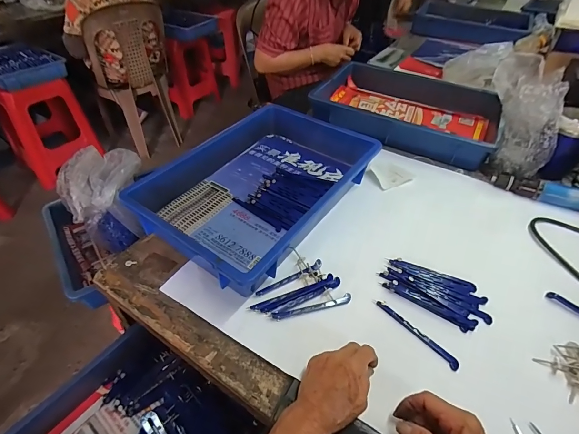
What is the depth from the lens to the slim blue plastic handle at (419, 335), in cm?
44.5
